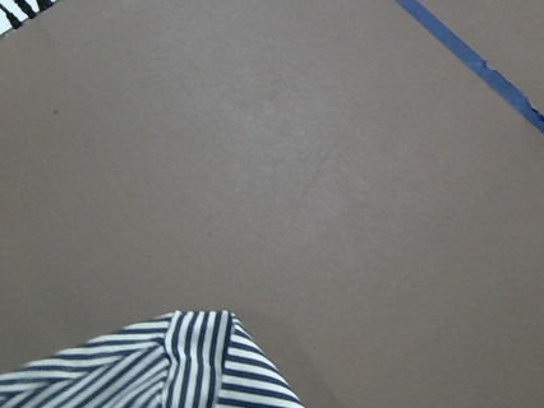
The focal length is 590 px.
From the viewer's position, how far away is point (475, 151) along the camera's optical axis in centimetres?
31.6

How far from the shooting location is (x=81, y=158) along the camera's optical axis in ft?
1.188

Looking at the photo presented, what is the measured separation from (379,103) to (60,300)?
8.20 inches

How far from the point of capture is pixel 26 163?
0.368 metres

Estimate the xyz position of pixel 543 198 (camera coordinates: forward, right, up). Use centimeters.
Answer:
(29.8, 14.1, 0.3)

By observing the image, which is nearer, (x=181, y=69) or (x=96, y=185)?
(x=96, y=185)

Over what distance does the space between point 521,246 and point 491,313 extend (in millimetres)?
39

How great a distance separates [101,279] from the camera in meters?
0.328

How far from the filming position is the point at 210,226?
1.078ft

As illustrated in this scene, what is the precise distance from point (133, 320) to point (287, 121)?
14.0cm

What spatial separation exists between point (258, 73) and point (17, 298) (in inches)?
7.41

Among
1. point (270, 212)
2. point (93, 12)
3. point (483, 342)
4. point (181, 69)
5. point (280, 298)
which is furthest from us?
point (93, 12)

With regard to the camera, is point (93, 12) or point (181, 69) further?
point (93, 12)

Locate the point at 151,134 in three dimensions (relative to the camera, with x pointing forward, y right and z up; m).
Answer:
(0.361, -0.072, 0.042)

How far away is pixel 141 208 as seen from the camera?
0.341 metres

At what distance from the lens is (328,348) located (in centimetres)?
28.9

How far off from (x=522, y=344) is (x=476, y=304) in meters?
0.028

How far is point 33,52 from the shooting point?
40.4 centimetres

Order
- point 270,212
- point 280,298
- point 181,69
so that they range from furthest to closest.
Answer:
point 181,69
point 270,212
point 280,298

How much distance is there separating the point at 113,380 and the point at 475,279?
18.7 centimetres

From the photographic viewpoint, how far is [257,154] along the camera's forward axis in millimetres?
341

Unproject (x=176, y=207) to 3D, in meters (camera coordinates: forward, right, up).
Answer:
(0.337, -0.053, -0.002)
